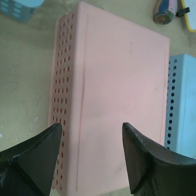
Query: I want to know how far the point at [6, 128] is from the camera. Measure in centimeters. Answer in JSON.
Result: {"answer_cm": 23.6}
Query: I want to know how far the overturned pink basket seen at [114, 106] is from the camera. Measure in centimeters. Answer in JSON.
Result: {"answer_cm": 23.5}
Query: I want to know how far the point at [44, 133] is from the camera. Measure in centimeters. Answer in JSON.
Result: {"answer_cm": 11.2}
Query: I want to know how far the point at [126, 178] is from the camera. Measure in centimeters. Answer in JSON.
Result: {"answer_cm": 24.6}
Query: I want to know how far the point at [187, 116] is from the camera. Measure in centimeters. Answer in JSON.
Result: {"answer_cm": 33.5}
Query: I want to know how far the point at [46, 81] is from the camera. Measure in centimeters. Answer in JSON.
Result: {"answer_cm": 26.6}
